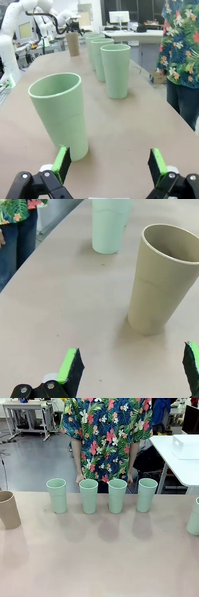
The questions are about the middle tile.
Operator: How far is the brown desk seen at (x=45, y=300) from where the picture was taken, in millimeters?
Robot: 338 millimeters
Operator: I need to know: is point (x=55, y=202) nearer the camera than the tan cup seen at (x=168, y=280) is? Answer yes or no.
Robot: no
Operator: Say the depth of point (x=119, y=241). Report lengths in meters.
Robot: 0.436 meters
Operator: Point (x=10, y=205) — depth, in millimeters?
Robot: 571 millimeters
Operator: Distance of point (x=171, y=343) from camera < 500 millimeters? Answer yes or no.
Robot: yes
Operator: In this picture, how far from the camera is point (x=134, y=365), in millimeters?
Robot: 267 millimeters
